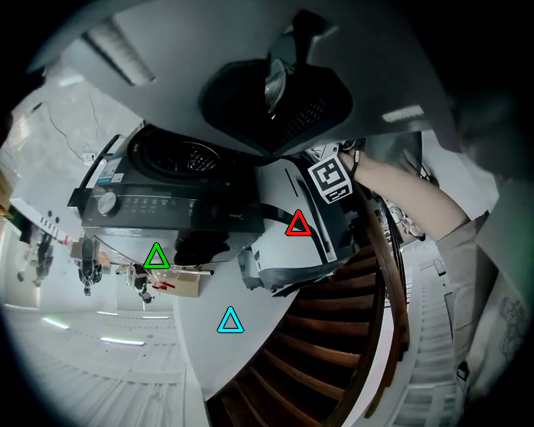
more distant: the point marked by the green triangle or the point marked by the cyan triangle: the point marked by the cyan triangle
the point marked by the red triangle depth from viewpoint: 68 cm
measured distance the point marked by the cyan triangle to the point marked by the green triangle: 136 cm
